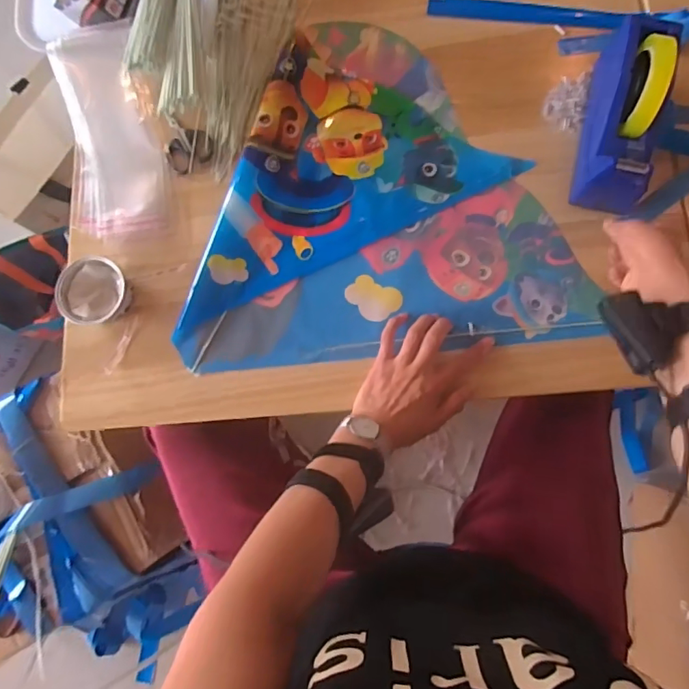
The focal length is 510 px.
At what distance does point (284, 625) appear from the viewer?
0.381 meters

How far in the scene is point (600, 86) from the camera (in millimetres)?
598

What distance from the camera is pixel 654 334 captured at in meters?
0.412

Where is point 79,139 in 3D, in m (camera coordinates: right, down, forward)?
(-0.352, -0.275, 0.683)

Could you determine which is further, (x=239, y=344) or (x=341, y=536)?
(x=239, y=344)

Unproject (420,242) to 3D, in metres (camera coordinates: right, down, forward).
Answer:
(0.099, -0.131, 0.639)

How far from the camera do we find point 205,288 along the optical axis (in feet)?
2.097

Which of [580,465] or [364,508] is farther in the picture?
[580,465]

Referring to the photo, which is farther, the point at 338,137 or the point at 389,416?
the point at 338,137

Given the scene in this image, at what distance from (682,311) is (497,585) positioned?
0.282 meters

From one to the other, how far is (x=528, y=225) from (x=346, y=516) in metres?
0.411

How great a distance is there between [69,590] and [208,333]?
1.716 ft

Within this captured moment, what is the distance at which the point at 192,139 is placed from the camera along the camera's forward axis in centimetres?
67.5

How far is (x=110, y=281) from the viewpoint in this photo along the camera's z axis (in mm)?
644

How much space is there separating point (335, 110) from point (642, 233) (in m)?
0.417

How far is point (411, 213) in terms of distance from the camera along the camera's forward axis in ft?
2.119

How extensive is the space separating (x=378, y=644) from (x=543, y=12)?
0.775 m

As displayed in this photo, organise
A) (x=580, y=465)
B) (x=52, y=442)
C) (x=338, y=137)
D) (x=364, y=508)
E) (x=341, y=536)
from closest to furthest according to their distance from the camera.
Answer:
(x=341, y=536)
(x=364, y=508)
(x=580, y=465)
(x=338, y=137)
(x=52, y=442)

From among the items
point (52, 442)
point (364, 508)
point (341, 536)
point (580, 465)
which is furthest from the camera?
point (52, 442)

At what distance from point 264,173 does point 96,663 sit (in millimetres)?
1075

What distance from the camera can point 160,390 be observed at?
2.166ft

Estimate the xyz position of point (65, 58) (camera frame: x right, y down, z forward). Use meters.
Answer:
(-0.351, -0.363, 0.643)

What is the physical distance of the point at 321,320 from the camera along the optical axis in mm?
635
